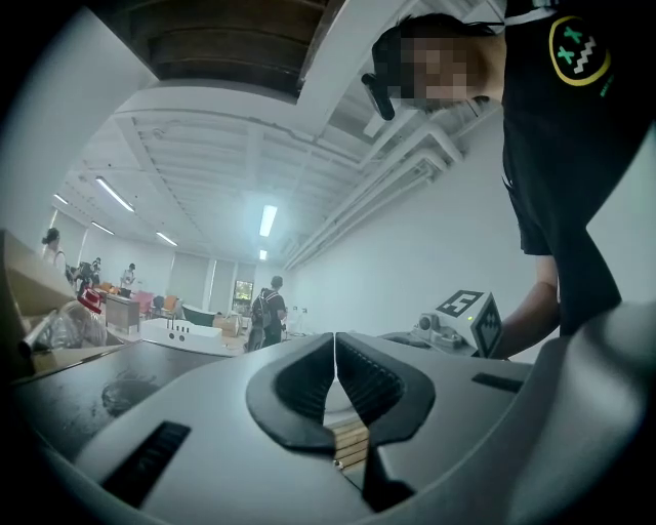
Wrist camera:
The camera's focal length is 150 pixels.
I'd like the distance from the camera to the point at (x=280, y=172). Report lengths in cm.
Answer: about 177.8 centimetres
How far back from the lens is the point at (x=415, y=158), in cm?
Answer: about 111.2 centimetres
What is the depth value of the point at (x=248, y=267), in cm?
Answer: about 444.4 centimetres
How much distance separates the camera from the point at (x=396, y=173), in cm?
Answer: about 133.2 centimetres
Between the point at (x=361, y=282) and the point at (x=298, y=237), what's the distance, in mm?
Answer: about 2009 millimetres
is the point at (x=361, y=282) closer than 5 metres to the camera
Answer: yes
